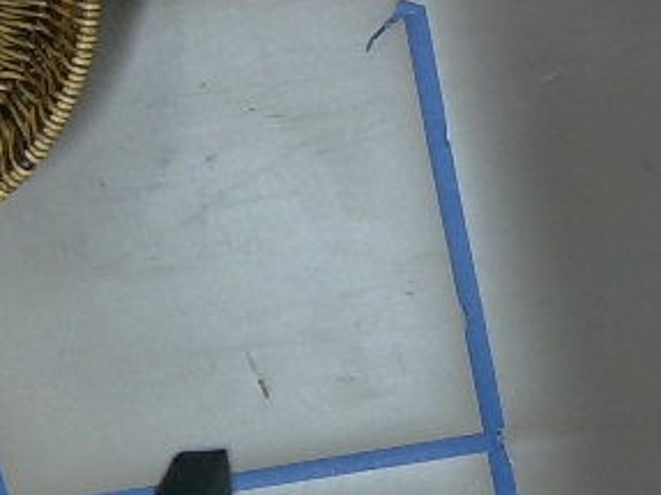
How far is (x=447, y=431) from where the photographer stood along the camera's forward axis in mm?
500

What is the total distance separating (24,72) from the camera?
1.513 ft

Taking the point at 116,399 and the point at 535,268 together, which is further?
the point at 116,399

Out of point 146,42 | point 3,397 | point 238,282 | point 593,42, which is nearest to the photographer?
point 593,42

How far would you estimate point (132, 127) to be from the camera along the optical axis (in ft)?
1.546

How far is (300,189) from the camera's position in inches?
18.51

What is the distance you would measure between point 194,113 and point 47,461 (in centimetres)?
18.4

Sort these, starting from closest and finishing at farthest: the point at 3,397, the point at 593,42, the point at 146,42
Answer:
the point at 593,42
the point at 146,42
the point at 3,397

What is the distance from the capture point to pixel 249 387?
1.659ft

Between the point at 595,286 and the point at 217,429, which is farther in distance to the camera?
the point at 217,429

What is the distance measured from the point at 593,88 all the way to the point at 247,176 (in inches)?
6.01

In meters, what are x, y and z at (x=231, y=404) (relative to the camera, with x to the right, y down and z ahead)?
(-0.044, 0.070, 0.510)

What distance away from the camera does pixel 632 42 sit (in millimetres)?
427

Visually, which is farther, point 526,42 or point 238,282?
point 238,282

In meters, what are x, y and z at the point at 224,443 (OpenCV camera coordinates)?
(-0.049, 0.091, 0.528)

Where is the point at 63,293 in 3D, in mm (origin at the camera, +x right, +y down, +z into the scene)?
(-118, 19, 502)

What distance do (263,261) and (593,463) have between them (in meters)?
0.176

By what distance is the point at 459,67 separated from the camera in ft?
1.449

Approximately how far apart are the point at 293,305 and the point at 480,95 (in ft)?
0.414

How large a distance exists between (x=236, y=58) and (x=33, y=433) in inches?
8.03

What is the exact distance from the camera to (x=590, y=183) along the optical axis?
0.450m

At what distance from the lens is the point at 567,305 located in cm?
47.0

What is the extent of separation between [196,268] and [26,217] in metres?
0.077
